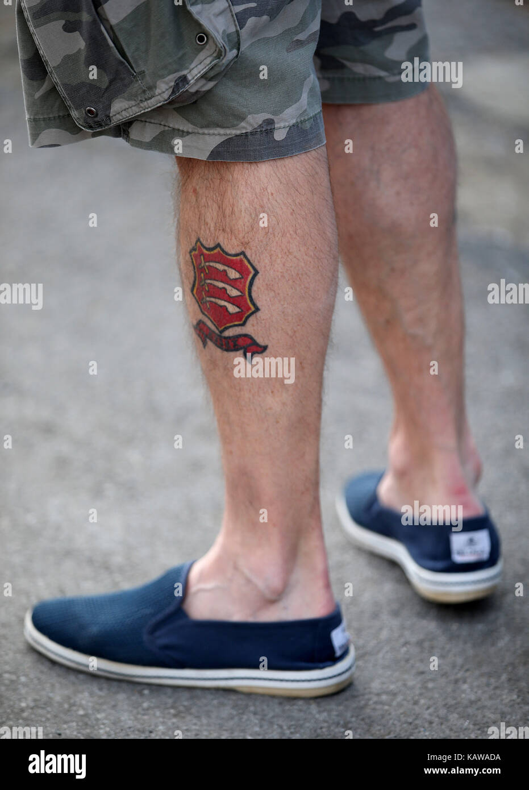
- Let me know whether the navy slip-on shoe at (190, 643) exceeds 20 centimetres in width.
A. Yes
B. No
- B
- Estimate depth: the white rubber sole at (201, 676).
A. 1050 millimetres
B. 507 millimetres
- A
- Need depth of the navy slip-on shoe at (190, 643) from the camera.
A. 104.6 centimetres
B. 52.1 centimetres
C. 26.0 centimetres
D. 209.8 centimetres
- A
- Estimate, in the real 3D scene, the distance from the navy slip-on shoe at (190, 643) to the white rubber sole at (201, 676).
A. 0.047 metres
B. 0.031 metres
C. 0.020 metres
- B
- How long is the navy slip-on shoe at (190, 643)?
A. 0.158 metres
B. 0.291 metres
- B
